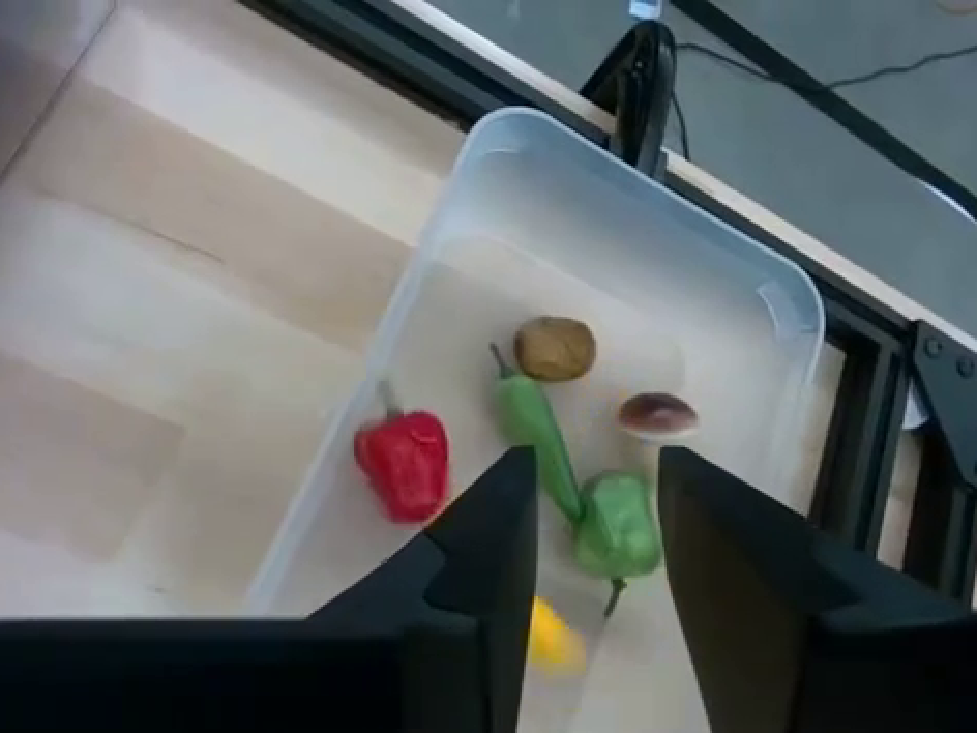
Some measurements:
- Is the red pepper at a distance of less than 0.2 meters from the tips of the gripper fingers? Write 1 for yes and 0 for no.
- 1
